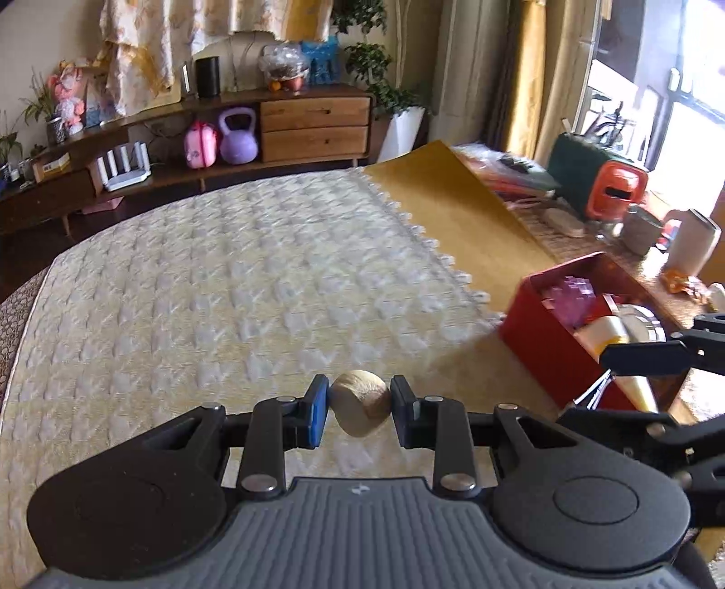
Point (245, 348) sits 27.8 cm from the camera.
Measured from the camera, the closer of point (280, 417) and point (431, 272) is point (280, 417).
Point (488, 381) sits 26.7 cm from the camera.
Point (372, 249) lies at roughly 39.5 cm from the camera.
